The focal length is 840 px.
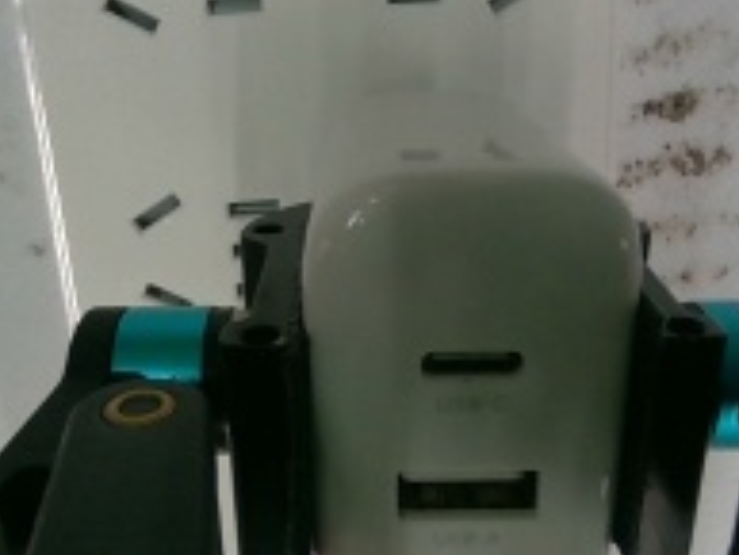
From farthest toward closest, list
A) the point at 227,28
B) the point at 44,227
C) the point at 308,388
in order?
the point at 44,227, the point at 227,28, the point at 308,388

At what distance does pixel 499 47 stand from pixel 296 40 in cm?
2.9

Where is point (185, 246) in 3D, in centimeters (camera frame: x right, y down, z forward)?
(-2.8, -0.5, 12.6)

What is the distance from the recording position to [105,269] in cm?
12.6

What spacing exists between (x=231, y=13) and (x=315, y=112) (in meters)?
0.02

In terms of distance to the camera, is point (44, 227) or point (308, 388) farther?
point (44, 227)

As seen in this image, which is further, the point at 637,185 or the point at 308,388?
the point at 637,185

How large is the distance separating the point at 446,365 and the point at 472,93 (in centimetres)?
5.4

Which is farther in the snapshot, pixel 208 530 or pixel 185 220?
pixel 185 220

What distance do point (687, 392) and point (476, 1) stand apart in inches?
2.52

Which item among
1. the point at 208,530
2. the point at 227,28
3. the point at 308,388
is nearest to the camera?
the point at 208,530

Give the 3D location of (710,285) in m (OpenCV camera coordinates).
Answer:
(0.068, 0.002, 0.167)

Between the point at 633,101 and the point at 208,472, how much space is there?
117mm

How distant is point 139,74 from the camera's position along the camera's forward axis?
0.12m

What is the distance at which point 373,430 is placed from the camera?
0.09 meters

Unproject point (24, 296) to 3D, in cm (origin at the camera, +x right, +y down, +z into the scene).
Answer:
(-6.4, 0.4, 15.4)

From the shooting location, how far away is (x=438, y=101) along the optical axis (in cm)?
12.1

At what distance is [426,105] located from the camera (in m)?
0.12

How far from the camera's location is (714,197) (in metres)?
0.16

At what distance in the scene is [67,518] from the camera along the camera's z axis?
0.06 meters

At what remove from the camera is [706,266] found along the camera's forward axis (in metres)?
0.17

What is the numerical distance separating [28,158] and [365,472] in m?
0.09

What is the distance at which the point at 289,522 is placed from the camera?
0.09m
